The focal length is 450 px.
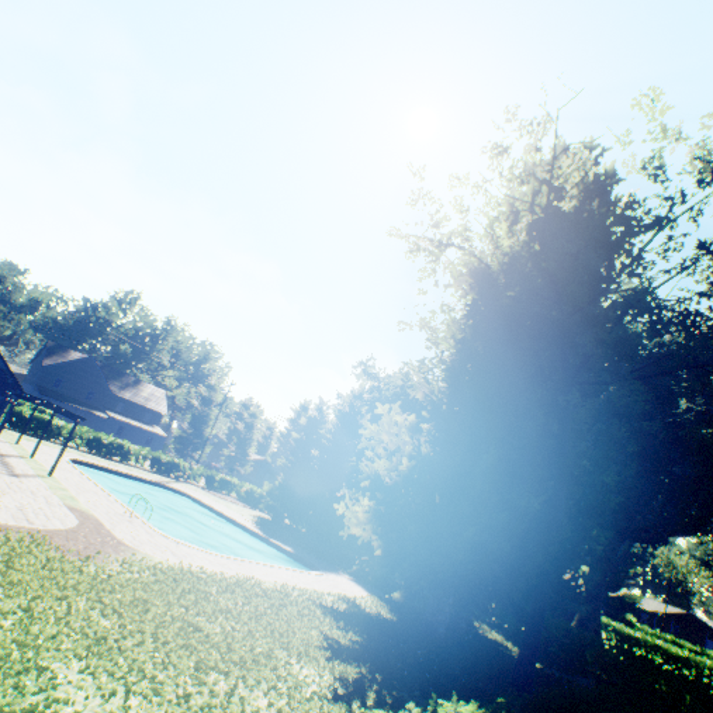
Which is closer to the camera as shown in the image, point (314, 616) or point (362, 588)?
point (314, 616)

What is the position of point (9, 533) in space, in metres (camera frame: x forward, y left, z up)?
(11.44, 9.32, -4.79)

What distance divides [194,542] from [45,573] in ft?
79.9

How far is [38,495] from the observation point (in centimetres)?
1685

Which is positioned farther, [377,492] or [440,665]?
[377,492]

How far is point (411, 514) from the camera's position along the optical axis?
18.4 metres

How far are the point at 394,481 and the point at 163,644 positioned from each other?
11.4 m

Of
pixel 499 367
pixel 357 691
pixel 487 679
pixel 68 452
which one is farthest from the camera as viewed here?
pixel 68 452

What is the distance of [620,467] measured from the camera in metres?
38.2

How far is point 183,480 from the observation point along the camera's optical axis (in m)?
45.9

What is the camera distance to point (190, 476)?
1810 inches

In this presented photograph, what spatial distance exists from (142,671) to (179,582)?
5.79 metres

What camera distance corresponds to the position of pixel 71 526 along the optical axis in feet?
47.2

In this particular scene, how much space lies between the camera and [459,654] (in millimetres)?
16415

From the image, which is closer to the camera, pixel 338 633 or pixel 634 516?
pixel 338 633

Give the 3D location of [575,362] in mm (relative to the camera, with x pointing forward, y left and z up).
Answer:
(20258, -9657, -354)

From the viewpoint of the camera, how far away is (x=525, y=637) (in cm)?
1557

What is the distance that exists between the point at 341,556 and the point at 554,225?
25.5 metres

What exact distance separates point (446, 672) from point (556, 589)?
701 centimetres

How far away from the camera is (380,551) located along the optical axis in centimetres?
2144

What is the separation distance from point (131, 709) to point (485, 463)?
43.8 feet

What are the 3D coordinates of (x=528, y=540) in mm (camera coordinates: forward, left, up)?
(16862, -6477, -7035)

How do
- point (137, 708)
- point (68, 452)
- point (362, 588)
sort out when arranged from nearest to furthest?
point (137, 708)
point (362, 588)
point (68, 452)
